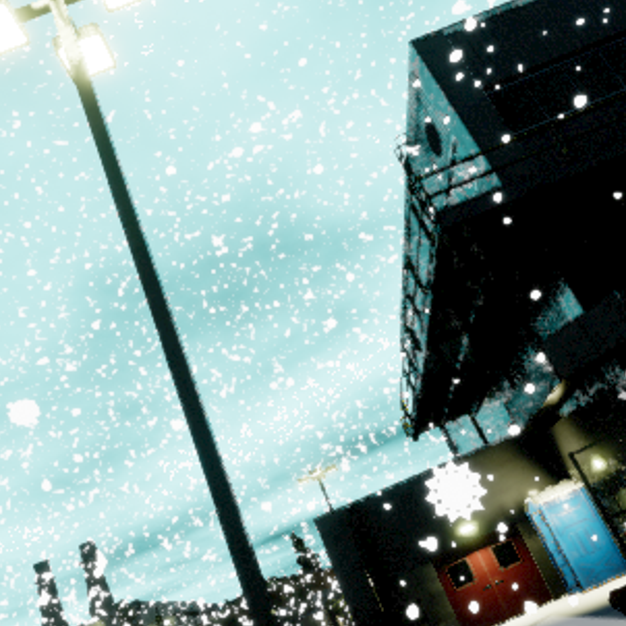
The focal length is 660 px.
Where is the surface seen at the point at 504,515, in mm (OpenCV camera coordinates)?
(6225, 6589, 21461)

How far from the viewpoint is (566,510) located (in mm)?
19458

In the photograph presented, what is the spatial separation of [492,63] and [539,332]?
774 cm

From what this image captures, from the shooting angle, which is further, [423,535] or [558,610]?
[423,535]

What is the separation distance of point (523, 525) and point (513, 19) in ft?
50.8

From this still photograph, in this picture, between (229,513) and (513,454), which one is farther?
(513,454)

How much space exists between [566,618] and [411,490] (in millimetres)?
7790

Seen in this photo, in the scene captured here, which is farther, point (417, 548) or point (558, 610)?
point (417, 548)

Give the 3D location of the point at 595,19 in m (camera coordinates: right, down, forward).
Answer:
(8.03, -8.31, 19.12)

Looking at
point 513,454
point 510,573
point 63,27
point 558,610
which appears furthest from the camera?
point 513,454

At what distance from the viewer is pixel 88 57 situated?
31.8 ft

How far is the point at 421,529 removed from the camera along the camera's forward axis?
70.7 ft

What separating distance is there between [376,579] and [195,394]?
17.0m

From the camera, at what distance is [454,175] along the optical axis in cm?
2110

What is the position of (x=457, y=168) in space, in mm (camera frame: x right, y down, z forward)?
(4462, -4440, 20714)

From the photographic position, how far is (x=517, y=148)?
1739 cm

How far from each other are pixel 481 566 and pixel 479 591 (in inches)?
29.5

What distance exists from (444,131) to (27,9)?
45.1 feet

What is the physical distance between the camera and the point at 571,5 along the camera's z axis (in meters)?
19.4

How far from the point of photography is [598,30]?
1897 centimetres

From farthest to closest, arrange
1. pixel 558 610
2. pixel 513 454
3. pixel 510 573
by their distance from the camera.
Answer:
1. pixel 513 454
2. pixel 510 573
3. pixel 558 610

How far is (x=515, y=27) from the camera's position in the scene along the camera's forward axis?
19328 mm

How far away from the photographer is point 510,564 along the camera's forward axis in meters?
20.9
